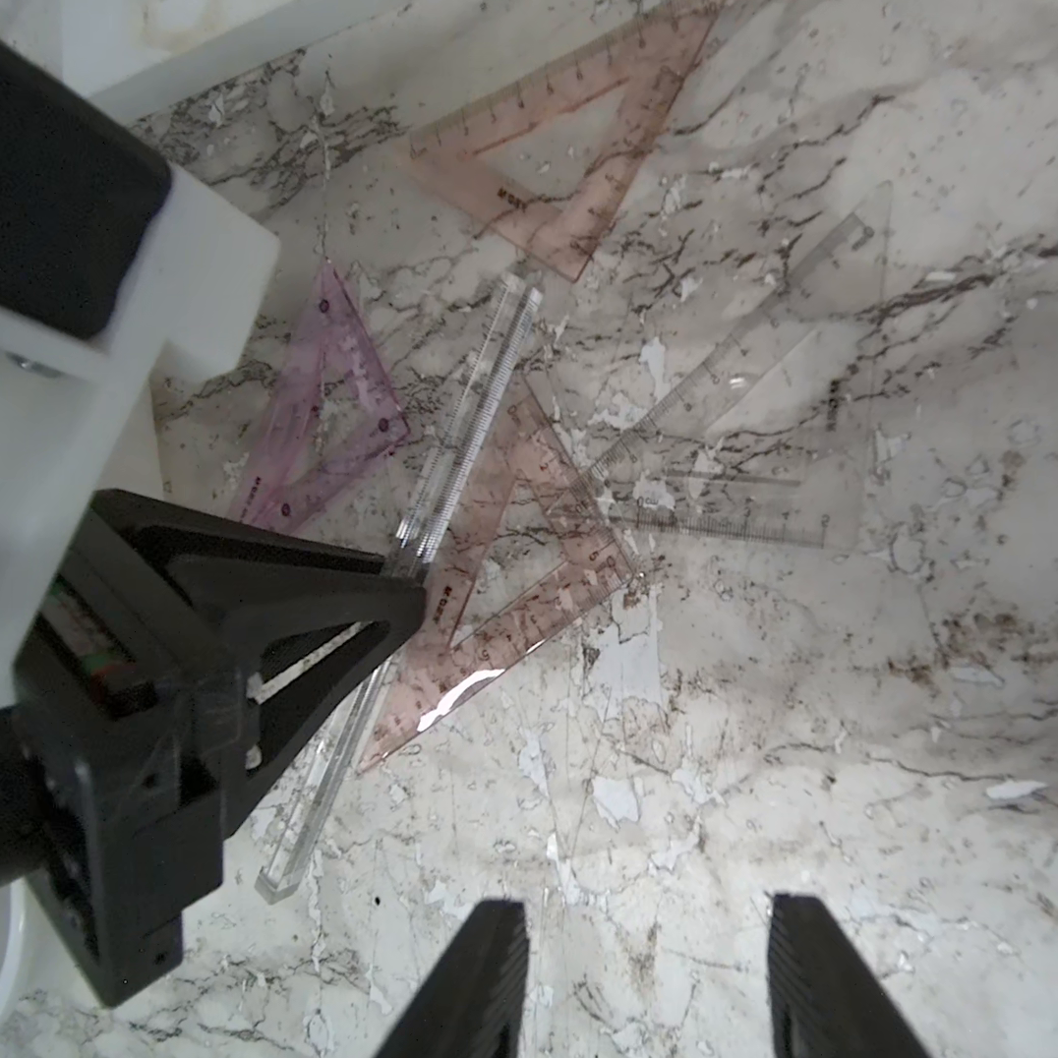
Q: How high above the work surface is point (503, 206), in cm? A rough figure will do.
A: 0 cm.
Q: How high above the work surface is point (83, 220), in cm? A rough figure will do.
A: 12 cm.
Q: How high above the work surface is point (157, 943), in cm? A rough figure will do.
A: 10 cm.
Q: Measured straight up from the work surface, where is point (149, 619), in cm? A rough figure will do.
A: 10 cm.
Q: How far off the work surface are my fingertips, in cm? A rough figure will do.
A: 9 cm.
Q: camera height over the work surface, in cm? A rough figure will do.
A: 18 cm.
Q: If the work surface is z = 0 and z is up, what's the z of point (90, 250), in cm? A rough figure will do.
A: 12 cm.
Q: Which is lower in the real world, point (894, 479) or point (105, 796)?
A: Point (894, 479).
